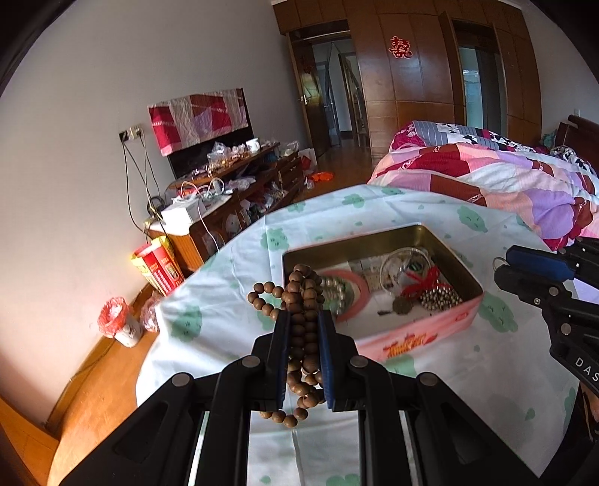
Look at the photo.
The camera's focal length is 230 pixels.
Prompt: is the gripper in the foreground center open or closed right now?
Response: It's closed, with its jaws pinched around a string of brown beads.

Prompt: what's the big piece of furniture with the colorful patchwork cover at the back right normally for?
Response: It's a bed, used for sleeping.

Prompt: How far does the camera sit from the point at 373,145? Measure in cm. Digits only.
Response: 281.4

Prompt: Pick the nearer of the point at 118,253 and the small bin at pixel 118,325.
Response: small bin at pixel 118,325

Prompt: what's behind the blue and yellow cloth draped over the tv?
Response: The cloth is red and white, not blue and yellow; a dark screen is behind it.

